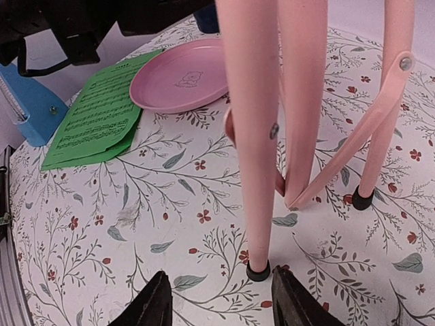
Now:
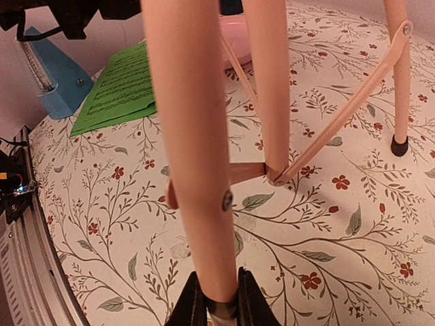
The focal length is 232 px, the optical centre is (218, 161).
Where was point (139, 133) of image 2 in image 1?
[95, 181]
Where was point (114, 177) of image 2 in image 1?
[69, 227]
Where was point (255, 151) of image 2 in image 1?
[196, 223]
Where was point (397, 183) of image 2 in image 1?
[352, 278]
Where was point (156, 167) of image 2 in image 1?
[104, 225]
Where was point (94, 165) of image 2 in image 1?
[56, 209]
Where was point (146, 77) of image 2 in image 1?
[112, 110]
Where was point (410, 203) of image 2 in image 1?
[363, 303]
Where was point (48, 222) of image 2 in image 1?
[18, 259]
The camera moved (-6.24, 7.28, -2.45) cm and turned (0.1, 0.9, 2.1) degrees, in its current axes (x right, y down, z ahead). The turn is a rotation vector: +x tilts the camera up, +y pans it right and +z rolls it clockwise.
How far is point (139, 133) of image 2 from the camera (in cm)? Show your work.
In image 1: (95, 181)
Lens distortion: too large to triangulate
Depth by eye: about 30.7 cm
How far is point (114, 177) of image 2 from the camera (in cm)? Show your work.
In image 1: (69, 227)
Lens distortion: too large to triangulate
Depth by eye: about 27.3 cm
